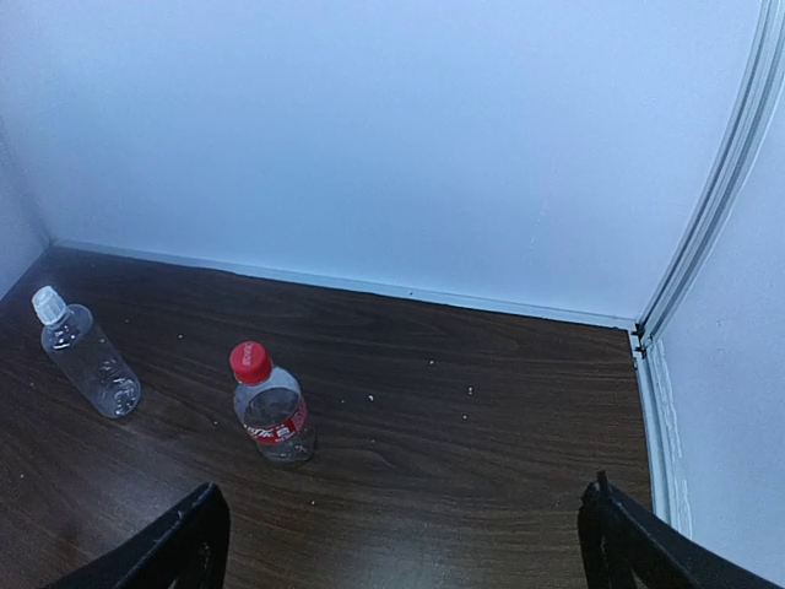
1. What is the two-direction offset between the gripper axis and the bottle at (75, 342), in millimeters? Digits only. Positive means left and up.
(335, -96)
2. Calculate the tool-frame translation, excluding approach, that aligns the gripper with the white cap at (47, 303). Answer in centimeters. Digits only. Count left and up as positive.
(35.2, -4.8)
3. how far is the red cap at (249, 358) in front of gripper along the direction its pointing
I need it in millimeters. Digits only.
190
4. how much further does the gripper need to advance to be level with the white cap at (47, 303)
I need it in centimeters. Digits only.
21.7
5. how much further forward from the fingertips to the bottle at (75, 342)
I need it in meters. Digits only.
0.224
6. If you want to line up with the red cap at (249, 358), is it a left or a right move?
left
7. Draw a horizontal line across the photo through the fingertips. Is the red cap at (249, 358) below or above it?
above
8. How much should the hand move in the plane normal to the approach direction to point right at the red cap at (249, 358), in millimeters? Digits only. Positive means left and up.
(115, -79)
